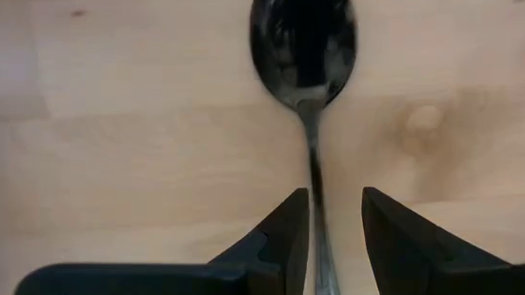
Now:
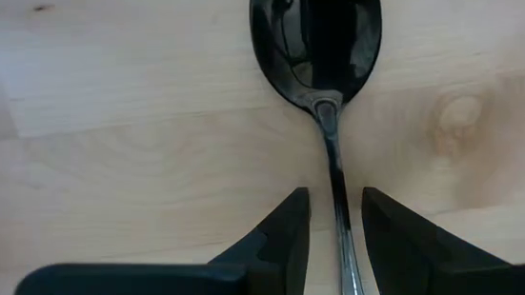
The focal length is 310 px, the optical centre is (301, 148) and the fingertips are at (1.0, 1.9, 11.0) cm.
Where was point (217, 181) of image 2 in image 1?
[216, 168]
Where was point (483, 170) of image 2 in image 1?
[443, 170]
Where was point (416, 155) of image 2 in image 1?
[385, 153]
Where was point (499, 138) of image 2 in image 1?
[457, 144]
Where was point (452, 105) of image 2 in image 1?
[416, 111]
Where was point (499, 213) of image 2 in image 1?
[458, 207]
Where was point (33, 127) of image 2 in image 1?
[61, 111]
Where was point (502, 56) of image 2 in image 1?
[457, 77]
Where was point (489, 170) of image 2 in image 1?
[448, 170]
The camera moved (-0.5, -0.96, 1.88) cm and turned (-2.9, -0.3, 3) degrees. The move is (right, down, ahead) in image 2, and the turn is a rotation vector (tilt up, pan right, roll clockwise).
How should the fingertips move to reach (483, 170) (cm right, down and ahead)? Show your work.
Match in image 1: (443, 170)
Lens distortion: small
Corrected for the turn = (443, 170) rotated by (2.9, 0.3, -3) degrees = (445, 147)
Parallax in x = 445 - 483 = -38 px
Pixels from centre = 445 - 301 = 144 px
Depth = (focal length * move right - pixels from centre * move ahead) / parallax = (310 * (-0.5) - 144 * 1.88) / (-38) = (-155 - 270.72) / (-38) = -425.72 / (-38) = 11.2 cm
Right of the camera = (x - centre x) * depth / focal length = (483 - 301) * 11.2 / 310 = 6.6 cm
Down from the camera = (y - centre y) * depth / focal length = (170 - 148) * 11.2 / 310 = 0.8 cm
Offset = (right, down, depth) - fingertips = (6.6, 0.8, 11.2) - (1.0, 1.9, 11.0) = (5.6, -1.1, 0.2) cm
Would closing now pinch that exact spot? no
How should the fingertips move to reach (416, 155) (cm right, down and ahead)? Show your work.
Match in image 1: (385, 153)
Lens distortion: small
Corrected for the turn = (385, 153) rotated by (2.9, 0.3, -3) degrees = (387, 133)
Parallax in x = 387 - 416 = -29 px
Pixels from centre = 387 - 301 = 86 px
Depth = (focal length * move right - pixels from centre * move ahead) / parallax = (310 * (-0.5) - 86 * 1.88) / (-29) = (-155 - 161.68) / (-29) = -316.68 / (-29) = 10.9 cm
Right of the camera = (x - centre x) * depth / focal length = (416 - 301) * 10.9 / 310 = 4.0 cm
Down from the camera = (y - centre y) * depth / focal length = (155 - 148) * 10.9 / 310 = 0.2 cm
Offset = (right, down, depth) - fingertips = (4.0, 0.2, 10.9) - (1.0, 1.9, 11.0) = (3.0, -1.7, -0.1) cm
Would closing now pinch that exact spot? maybe
